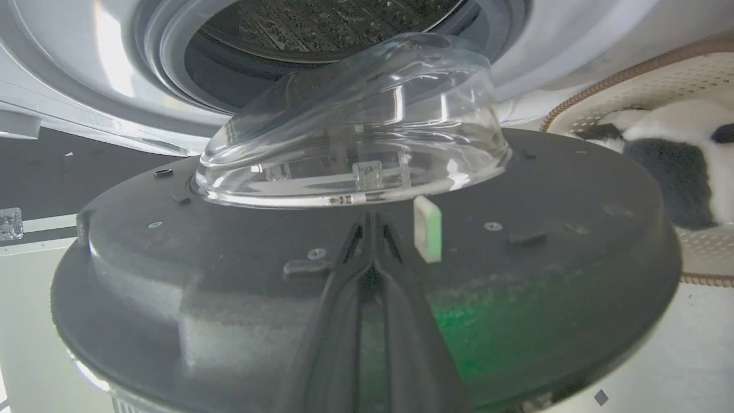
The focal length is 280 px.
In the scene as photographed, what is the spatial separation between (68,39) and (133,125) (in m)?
0.17

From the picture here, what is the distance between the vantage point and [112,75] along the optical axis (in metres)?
0.21

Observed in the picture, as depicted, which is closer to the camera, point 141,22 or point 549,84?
point 141,22

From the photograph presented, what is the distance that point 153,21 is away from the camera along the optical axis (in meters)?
0.15

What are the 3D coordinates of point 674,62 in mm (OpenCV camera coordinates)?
(294, -134, 249)

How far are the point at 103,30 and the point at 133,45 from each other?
0.075 ft

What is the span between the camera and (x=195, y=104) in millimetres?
307

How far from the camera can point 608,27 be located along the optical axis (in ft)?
0.69

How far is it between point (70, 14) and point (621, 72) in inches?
17.63

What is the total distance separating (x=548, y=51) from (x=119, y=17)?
12.56 inches

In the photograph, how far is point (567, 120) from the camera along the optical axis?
1.324 feet

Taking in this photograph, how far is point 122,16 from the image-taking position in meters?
0.14

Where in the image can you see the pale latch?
(427,230)

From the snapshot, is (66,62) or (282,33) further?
(282,33)

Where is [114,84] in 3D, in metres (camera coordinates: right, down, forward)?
(-0.210, -0.099, 0.227)

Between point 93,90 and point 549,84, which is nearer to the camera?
point 93,90

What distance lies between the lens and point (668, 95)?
30.5 cm

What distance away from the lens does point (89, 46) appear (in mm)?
163
